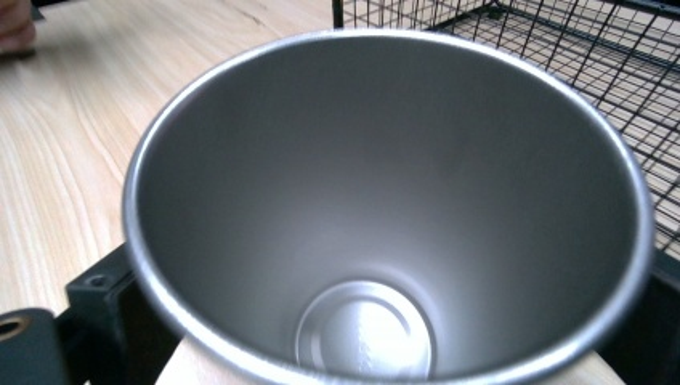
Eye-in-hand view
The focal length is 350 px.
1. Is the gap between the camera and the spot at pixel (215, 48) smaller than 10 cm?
No.
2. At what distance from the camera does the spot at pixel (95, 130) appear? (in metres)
0.246
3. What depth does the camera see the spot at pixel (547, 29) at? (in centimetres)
32.7
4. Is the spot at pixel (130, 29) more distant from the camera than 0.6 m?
No.
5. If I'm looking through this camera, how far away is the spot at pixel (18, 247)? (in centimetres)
18.3
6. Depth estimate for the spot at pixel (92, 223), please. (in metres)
0.193
